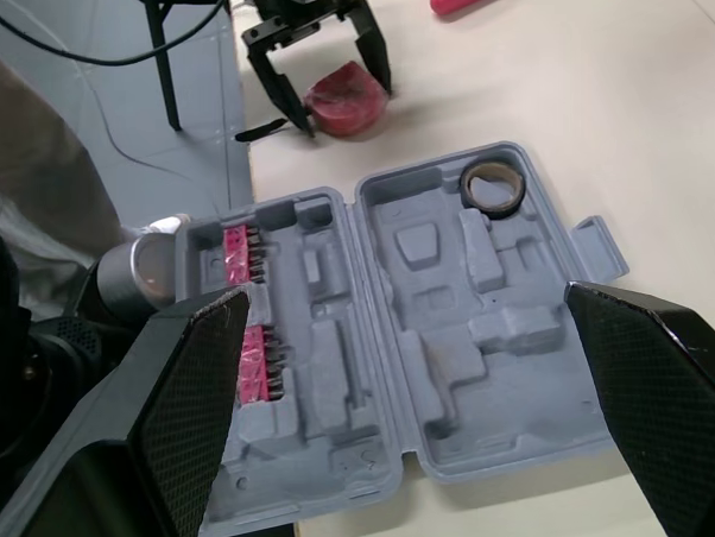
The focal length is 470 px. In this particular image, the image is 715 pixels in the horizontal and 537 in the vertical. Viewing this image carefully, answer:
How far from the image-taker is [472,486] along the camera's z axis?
0.239 metres

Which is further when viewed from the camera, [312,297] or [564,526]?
[312,297]

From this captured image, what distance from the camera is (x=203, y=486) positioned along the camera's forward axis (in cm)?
7.4

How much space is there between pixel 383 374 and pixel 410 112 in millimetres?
217

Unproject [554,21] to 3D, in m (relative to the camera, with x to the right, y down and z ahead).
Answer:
(0.169, -0.212, 0.388)

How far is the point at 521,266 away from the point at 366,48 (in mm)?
212

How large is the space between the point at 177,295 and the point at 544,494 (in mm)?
250

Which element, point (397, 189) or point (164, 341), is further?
point (397, 189)

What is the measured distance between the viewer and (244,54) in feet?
1.440

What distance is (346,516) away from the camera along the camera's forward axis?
243 mm

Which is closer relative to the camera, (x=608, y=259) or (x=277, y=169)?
(x=608, y=259)

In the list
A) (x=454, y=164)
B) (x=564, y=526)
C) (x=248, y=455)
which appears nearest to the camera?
(x=564, y=526)

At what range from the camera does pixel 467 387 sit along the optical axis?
0.260 metres

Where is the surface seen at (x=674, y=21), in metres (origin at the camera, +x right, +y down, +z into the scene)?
(0.258, -0.201, 0.365)

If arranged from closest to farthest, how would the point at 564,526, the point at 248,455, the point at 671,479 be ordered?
the point at 671,479 < the point at 564,526 < the point at 248,455

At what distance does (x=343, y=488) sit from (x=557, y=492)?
4.25 inches

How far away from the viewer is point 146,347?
0.230ft

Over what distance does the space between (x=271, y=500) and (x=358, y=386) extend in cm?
7.4

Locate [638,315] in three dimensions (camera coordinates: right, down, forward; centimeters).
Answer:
(4.7, 0.8, 7.5)

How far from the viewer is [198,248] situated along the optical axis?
0.338 metres

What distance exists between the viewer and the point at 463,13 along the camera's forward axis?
41.2 centimetres

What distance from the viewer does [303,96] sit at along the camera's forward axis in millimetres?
399

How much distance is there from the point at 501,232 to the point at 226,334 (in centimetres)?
24.4
